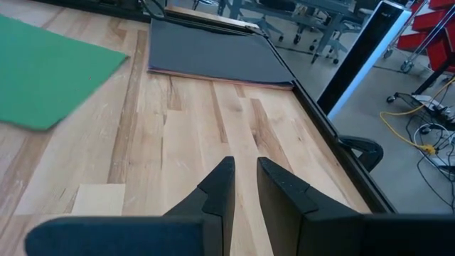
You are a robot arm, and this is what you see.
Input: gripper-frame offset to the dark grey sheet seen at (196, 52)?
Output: 7.7 centimeters left / 3.6 centimeters up / 43.0 centimeters forward.
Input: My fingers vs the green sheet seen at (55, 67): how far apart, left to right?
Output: 27.8 centimeters left.
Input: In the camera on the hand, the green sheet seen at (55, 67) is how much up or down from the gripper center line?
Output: 2.0 centimeters up.
